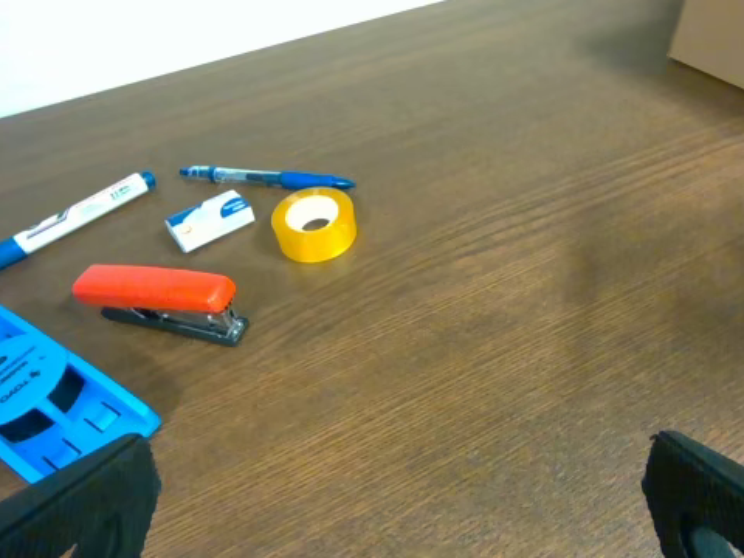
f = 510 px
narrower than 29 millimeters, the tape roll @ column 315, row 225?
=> nope
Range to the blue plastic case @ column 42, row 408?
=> 234 millimeters from the camera.
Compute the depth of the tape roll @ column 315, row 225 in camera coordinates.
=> The depth is 327 millimeters.
